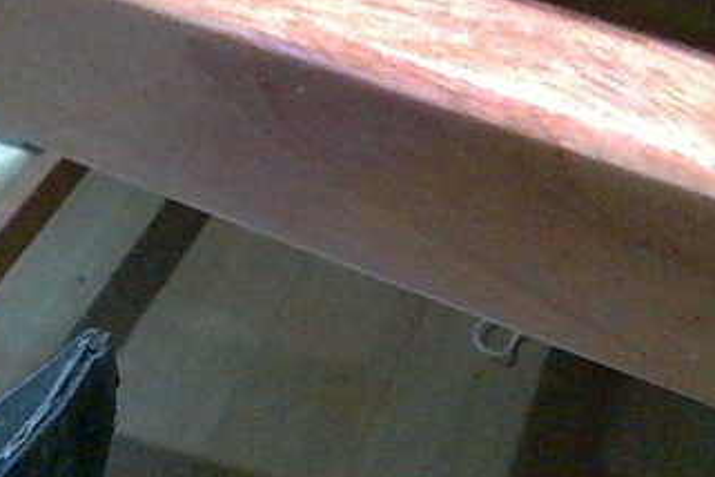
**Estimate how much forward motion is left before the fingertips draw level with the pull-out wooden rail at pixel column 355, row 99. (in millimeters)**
about 20 mm

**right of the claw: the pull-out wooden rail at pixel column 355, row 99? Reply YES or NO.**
NO

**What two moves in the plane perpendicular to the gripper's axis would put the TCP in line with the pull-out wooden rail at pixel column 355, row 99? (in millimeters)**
13 mm to the left; 24 mm up

